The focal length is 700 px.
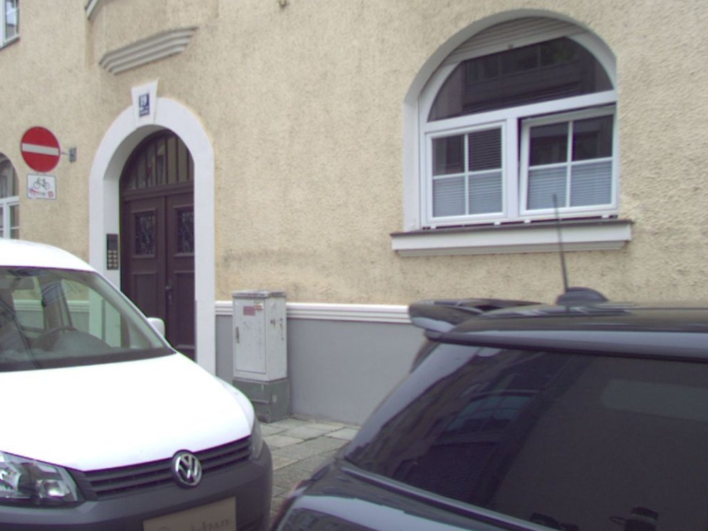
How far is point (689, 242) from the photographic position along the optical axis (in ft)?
16.0

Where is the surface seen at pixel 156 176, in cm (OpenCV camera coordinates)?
(-271, -119, 941)

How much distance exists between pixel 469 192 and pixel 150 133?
4107 millimetres

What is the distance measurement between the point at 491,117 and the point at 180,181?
3.74 m

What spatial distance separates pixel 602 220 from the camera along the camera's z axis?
5.08 m

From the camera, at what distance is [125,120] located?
8257 millimetres

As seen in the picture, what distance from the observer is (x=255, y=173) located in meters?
7.06

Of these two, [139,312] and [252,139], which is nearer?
[139,312]

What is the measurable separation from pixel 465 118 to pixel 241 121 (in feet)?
7.75

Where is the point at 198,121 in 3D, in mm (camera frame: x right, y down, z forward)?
(-1701, -1523, 7520)

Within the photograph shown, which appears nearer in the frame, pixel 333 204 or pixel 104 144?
pixel 333 204

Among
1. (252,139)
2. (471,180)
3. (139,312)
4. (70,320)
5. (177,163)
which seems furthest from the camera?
(177,163)

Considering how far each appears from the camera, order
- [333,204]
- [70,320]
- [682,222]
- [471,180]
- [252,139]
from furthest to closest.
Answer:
[252,139] → [333,204] → [471,180] → [682,222] → [70,320]

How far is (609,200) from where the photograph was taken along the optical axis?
546cm

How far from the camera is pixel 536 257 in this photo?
5.47m

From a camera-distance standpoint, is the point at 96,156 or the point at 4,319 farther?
the point at 96,156

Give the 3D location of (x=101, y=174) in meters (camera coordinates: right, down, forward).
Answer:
(-3.17, -1.11, 8.51)

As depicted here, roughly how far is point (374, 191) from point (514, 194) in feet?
3.87

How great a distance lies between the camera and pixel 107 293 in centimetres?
431

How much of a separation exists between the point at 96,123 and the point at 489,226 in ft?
17.8

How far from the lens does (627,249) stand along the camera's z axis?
5.10 metres

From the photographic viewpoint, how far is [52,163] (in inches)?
341

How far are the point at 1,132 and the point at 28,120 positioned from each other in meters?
0.76
